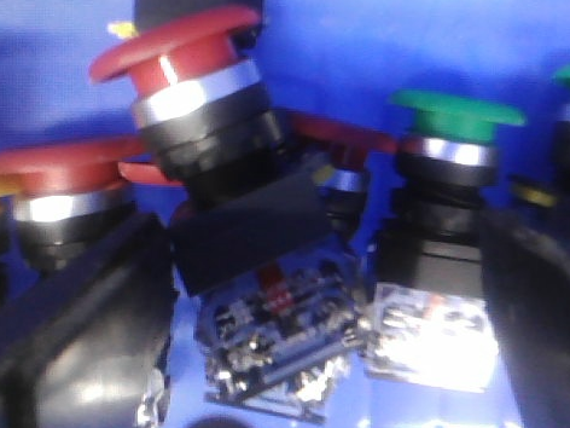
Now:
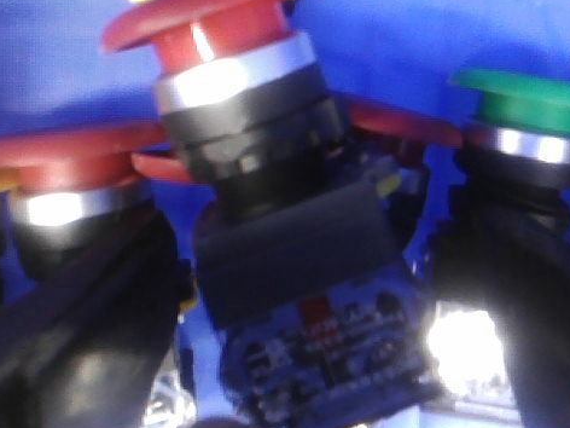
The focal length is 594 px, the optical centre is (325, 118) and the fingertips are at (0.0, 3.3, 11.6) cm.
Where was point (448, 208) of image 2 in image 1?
[390, 207]
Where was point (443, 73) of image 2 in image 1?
[386, 94]
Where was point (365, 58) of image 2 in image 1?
[320, 83]
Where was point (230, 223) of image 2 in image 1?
[197, 211]
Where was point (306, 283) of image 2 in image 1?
[260, 255]
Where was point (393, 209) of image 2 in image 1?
[332, 199]
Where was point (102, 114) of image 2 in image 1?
[91, 130]
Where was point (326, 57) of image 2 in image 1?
[288, 83]
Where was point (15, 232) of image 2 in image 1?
[18, 229]
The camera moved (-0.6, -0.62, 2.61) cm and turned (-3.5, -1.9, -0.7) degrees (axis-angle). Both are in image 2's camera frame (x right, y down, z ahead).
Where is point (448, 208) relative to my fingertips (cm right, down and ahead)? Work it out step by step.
Match in image 1: (390, 207)
Lens distortion: small
Without the rotation = (390, 207) rotated by (3.5, 1.9, 0.7) degrees = (409, 171)
Parallax in x = 409 - 448 = -39 px
Pixels from centre = 409 - 325 = 84 px
Depth = (focal length * move right - pixels from centre * move ahead) / parallax = (594 * (-0.6) - 84 * 2.61) / (-39) = (-356.4 - 219.24) / (-39) = -575.64 / (-39) = 14.8 cm
Right of the camera = (x - centre x) * depth / focal length = (448 - 325) * 14.8 / 594 = 3.1 cm
Down from the camera = (y - centre y) * depth / focal length = (208 - 118) * 14.8 / 594 = 2.2 cm
Offset = (right, down, depth) - fingertips = (3.1, 2.2, 14.8) - (0.0, 3.3, 11.6) = (3.1, -1.1, 3.2) cm
Between the fingers? no
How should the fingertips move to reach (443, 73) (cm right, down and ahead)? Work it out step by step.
Match in image 1: (386, 94)
Lens distortion: small
Without the rotation = (386, 94) rotated by (3.5, 1.9, 0.7) degrees = (407, 58)
Parallax in x = 407 - 443 = -36 px
Pixels from centre = 407 - 325 = 82 px
Depth = (focal length * move right - pixels from centre * move ahead) / parallax = (594 * (-0.6) - 82 * 2.61) / (-36) = (-356.4 - 214.02) / (-36) = -570.42 / (-36) = 15.8 cm
Right of the camera = (x - centre x) * depth / focal length = (443 - 325) * 15.8 / 594 = 3.1 cm
Down from the camera = (y - centre y) * depth / focal length = (73 - 118) * 15.8 / 594 = -1.2 cm
Offset = (right, down, depth) - fingertips = (3.1, -1.2, 15.8) - (0.0, 3.3, 11.6) = (3.1, -4.5, 4.2) cm
Between the fingers? no
